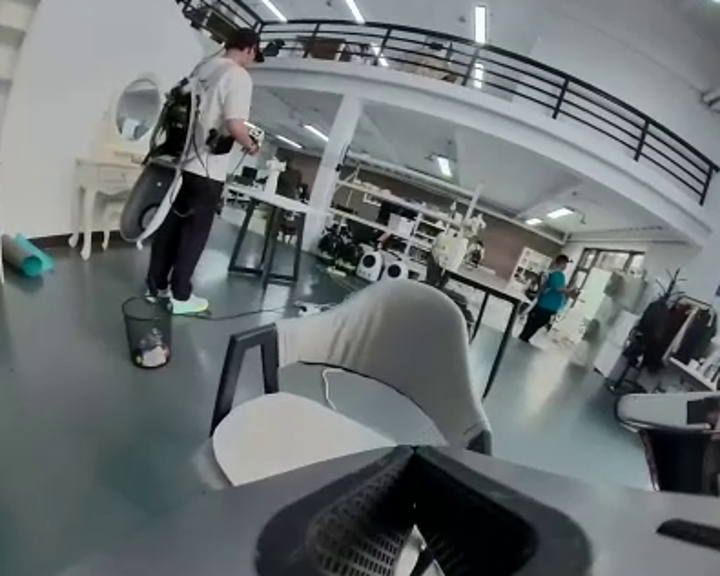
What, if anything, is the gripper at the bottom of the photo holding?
Nothing visible

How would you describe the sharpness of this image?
The image is somewhat soft, with little fine detail visible in the background.

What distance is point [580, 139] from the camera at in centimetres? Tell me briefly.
Roughly 246 cm from the viewpoint.

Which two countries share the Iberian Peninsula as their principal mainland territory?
Spain and Portugal occupy most of the Iberian Peninsula.

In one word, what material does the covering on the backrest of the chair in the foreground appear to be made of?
Fabric

